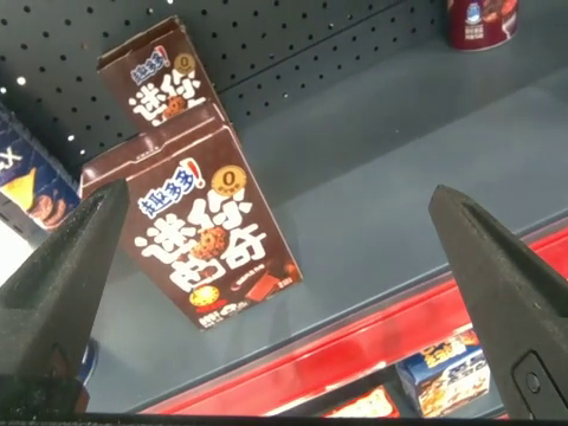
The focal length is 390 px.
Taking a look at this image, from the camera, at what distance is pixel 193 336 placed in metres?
0.312

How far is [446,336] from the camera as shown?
295 millimetres

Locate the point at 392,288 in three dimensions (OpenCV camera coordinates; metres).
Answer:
(0.078, 0.055, 0.294)

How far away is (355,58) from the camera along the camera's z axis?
1.602 feet

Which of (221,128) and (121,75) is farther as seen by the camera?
(121,75)

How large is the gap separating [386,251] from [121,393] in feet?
0.775

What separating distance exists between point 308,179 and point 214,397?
217 mm

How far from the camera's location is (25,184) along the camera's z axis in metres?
0.374

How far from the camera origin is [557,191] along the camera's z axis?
31.0cm

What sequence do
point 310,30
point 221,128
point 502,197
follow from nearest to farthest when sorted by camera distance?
point 221,128, point 502,197, point 310,30

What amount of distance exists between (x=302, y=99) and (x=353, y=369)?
0.328 m

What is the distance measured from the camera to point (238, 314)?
12.34 inches

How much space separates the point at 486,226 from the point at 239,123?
0.414m

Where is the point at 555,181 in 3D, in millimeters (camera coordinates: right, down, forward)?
(205, -24, 317)

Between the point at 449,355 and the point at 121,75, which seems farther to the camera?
the point at 449,355

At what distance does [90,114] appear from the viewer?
41.6 cm

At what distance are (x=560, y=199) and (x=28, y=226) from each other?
550mm

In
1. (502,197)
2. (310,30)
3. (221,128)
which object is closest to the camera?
(221,128)

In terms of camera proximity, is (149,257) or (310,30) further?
(310,30)

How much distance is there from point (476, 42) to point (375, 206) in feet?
0.771

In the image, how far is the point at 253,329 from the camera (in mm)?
301

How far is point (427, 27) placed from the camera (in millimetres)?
493

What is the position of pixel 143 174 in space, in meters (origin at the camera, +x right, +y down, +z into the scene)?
(-0.077, -0.021, 0.208)
